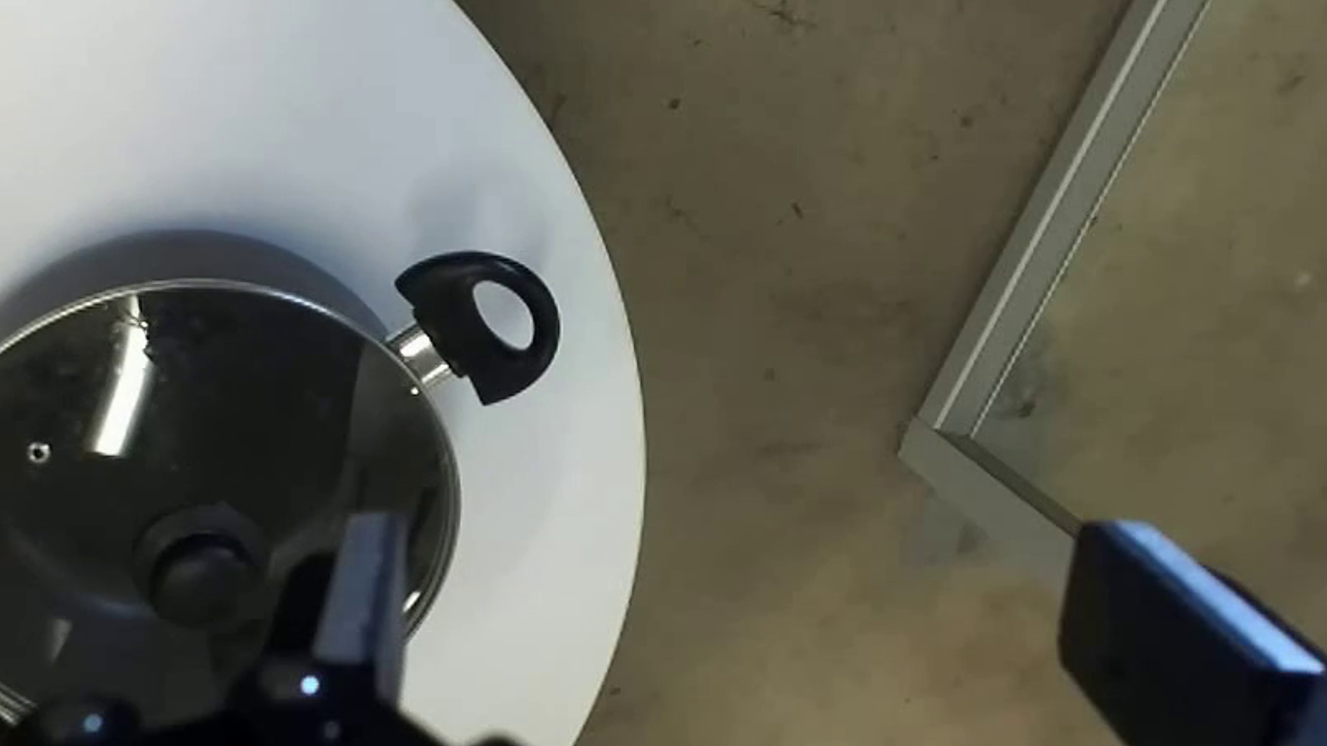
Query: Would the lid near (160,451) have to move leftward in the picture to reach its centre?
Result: No.
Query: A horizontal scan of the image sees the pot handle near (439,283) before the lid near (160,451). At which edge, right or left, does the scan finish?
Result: Left.
